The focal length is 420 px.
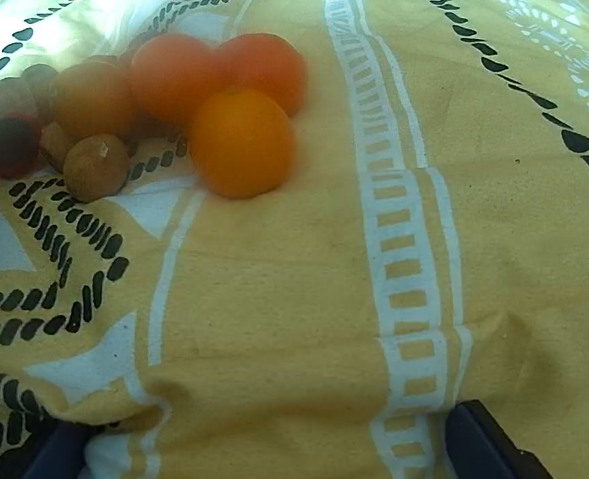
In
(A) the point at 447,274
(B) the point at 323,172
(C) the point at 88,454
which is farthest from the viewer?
(B) the point at 323,172

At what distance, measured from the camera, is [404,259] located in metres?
0.111

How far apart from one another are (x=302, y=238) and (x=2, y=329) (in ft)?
0.295

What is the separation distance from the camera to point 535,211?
119 mm

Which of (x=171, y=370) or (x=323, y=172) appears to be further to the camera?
(x=323, y=172)

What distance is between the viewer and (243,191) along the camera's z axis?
13.7cm

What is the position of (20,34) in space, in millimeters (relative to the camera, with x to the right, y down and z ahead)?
(-191, -157, 233)

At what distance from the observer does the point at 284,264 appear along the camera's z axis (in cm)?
11.3

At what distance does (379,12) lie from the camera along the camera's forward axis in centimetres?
25.2

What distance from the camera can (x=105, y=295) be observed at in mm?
105

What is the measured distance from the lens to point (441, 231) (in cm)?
11.5

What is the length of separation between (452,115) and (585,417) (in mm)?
120

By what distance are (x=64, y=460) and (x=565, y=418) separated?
122 millimetres

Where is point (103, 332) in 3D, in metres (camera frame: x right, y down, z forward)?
(-0.048, 0.023, 0.097)

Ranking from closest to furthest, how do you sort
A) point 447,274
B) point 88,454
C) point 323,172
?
point 88,454
point 447,274
point 323,172

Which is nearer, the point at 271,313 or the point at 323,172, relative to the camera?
the point at 271,313

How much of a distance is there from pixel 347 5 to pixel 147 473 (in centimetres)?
28.9

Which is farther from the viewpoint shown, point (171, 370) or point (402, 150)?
point (402, 150)

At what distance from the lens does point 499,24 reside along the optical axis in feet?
0.848

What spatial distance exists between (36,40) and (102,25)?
4.9 centimetres

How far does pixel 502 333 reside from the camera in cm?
9.7

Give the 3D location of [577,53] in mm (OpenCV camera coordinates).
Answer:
(217, -149, 247)

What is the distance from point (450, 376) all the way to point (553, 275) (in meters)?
0.046
